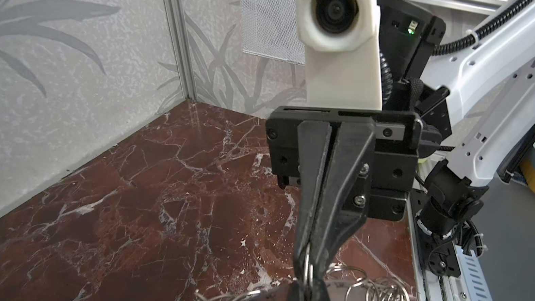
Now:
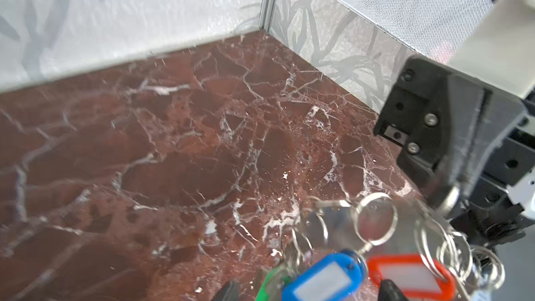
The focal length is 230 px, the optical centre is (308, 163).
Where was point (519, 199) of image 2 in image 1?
[463, 172]
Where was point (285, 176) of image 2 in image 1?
[243, 243]
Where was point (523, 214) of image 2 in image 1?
[472, 185]
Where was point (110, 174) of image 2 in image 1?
out of view
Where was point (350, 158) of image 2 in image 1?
hidden
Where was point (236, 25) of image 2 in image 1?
[158, 106]
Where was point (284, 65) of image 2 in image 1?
[217, 126]
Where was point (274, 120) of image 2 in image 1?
[219, 187]
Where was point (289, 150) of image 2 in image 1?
[241, 213]
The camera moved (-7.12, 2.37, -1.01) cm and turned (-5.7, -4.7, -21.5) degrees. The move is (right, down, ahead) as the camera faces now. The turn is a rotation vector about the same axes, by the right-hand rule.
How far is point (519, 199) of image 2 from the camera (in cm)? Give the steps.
Same point in image 1: (463, 172)
Lens distortion: small
With the camera's turn undone = (463, 172) rotated by (5.7, 4.7, 21.5) degrees = (479, 212)
Shift in x = 479 - 519 = -40 px
Pixels from centre = 479 - 308 = 171 px
Depth = (focal length · move right - pixels from centre · move ahead) / shift = (230 · (-7.12) - 171 · (-1.01)) / (-40) = (-1637.6 - (-172.71)) / (-40) = -1464.89 / (-40) = 36.6 cm
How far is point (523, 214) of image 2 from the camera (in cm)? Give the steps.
Same point in image 1: (472, 185)
Lens distortion: small
With the camera's turn undone = (472, 185) rotated by (5.7, 4.7, 21.5) degrees = (482, 228)
Shift in x = 482 - 523 = -41 px
Pixels from centre = 482 - 308 = 174 px
Depth = (focal length · move right - pixels from centre · move ahead) / shift = (230 · (-7.12) - 174 · (-1.01)) / (-41) = (-1637.6 - (-175.74)) / (-41) = -1461.86 / (-41) = 35.7 cm
